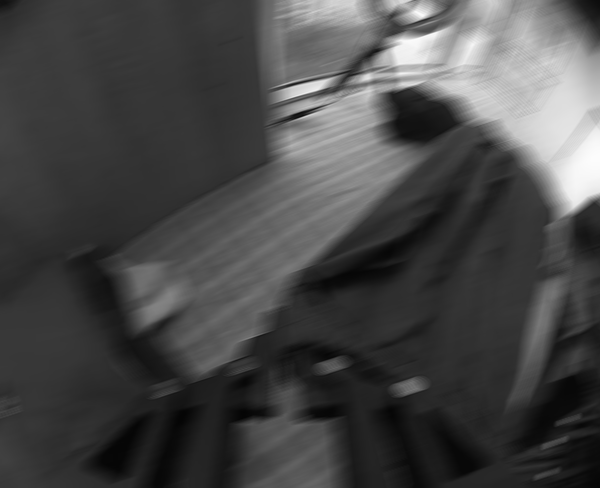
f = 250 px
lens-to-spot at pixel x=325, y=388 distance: 7.0 cm
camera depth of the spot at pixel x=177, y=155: 27.5 cm
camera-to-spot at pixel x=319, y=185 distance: 38.5 cm
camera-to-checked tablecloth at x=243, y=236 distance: 33.1 cm
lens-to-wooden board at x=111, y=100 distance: 16.8 cm
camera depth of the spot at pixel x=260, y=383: 6.9 cm
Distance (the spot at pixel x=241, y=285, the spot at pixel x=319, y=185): 19.7 cm
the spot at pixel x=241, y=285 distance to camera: 30.1 cm
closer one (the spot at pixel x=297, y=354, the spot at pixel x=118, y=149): The spot at pixel x=297, y=354
